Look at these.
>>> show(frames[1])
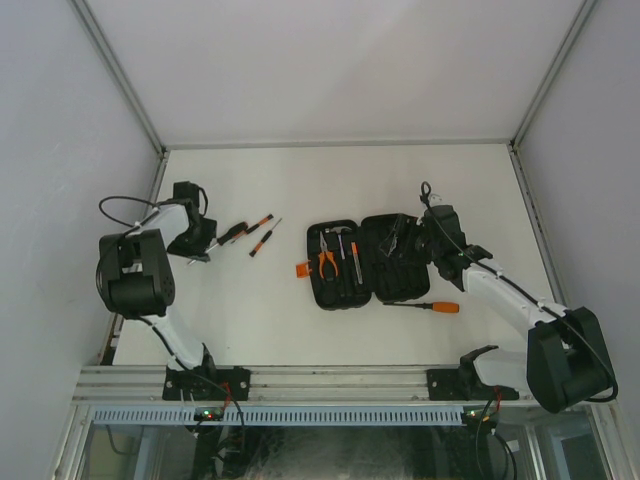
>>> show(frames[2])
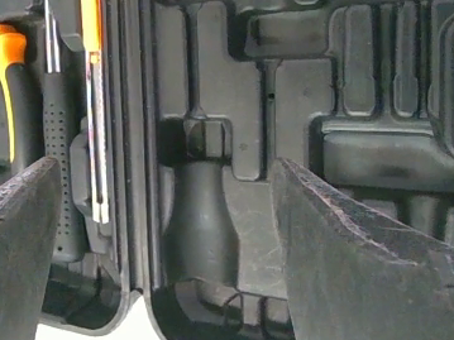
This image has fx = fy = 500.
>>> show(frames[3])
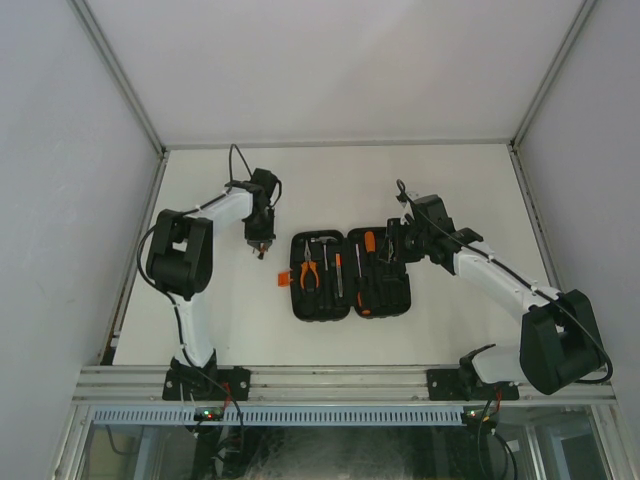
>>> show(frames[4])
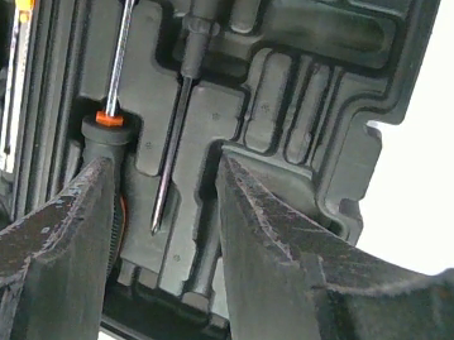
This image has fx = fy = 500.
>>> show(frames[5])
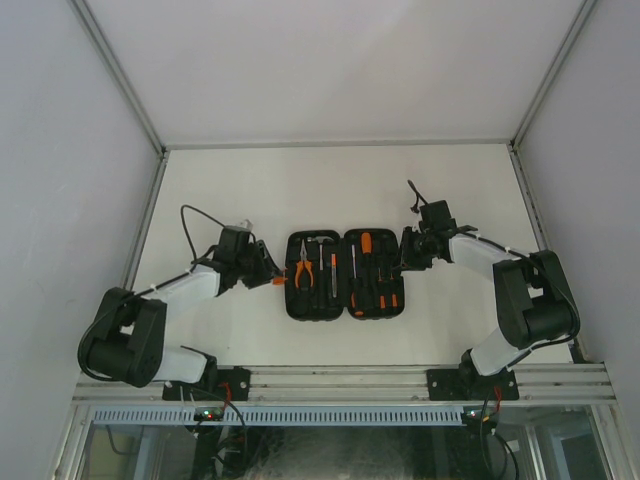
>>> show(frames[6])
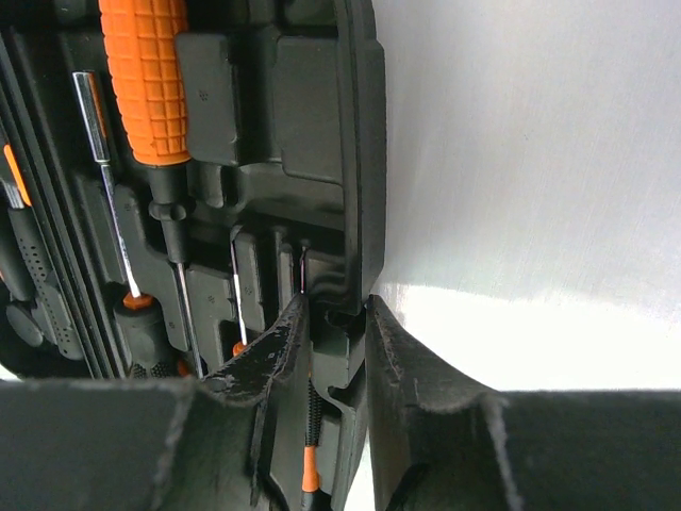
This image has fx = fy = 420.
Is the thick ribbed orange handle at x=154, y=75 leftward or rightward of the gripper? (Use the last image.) Left
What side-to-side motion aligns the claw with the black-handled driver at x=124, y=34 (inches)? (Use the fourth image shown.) 0.7 inches to the left
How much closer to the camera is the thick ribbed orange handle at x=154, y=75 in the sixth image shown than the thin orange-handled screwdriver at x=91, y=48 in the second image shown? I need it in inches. 4.6 inches
